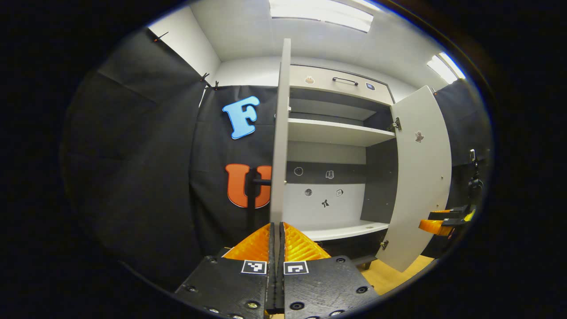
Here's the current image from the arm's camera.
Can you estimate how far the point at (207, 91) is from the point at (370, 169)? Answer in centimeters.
approximately 106.9 centimeters
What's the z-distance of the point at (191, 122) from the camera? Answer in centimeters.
approximately 70.4 centimeters
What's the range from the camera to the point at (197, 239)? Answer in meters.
approximately 0.655 meters
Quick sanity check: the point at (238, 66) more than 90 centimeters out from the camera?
yes
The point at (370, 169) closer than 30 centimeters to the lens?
no
